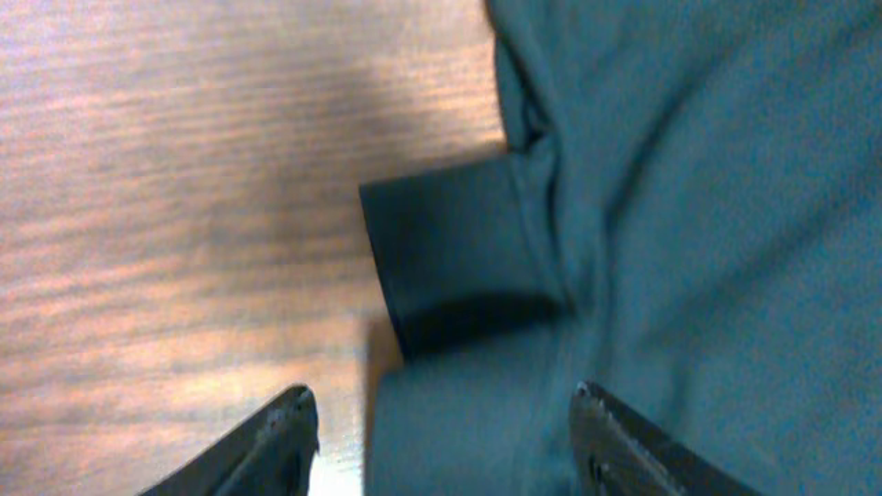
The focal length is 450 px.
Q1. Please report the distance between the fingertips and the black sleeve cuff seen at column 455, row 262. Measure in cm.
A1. 10 cm

